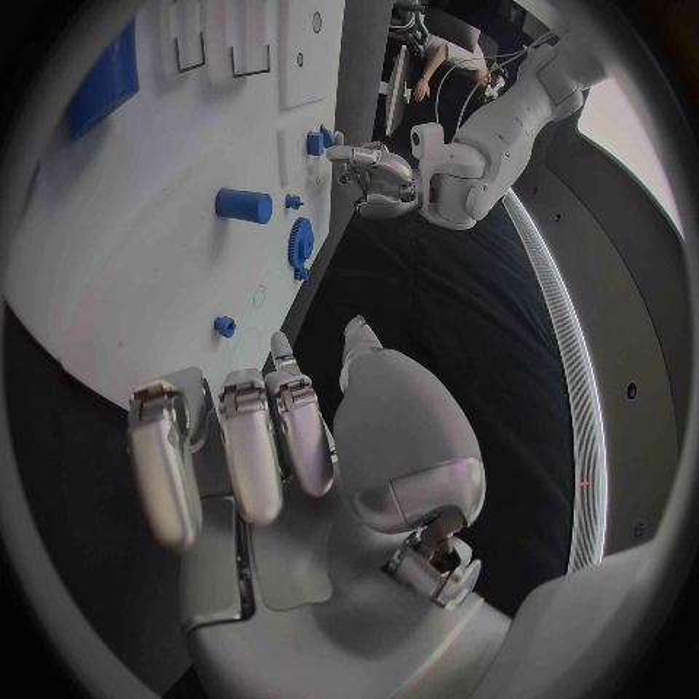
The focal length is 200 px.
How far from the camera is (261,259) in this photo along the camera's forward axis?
0.612 feet

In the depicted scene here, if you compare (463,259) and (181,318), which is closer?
(181,318)

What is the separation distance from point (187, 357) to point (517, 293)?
6.001 feet

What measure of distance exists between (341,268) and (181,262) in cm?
96.1

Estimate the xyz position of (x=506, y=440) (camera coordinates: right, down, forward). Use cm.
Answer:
(76.1, 34.5, 69.6)

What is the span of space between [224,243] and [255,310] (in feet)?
0.29

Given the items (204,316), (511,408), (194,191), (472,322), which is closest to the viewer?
(194,191)

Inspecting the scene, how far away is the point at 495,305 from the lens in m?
1.05

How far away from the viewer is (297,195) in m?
0.22

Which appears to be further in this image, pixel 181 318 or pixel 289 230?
pixel 289 230

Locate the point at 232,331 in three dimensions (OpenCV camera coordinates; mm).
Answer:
(-88, -11, 139)

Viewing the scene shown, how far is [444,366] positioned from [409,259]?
1.855 feet

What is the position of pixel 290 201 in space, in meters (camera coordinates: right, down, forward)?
(-0.063, -0.139, 0.201)

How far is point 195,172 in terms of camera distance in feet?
0.25

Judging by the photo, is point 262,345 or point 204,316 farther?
point 262,345

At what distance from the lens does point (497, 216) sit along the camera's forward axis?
1.71 metres

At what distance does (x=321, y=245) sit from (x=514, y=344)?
1.24m

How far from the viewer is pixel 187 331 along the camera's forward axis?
10.7 centimetres

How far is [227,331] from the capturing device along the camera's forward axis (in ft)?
0.44

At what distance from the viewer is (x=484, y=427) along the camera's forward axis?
723 mm

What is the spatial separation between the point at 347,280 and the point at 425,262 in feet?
1.74

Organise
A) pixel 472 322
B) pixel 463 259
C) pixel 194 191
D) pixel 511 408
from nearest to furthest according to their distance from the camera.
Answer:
1. pixel 194 191
2. pixel 511 408
3. pixel 472 322
4. pixel 463 259

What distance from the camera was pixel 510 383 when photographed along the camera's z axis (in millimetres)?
821
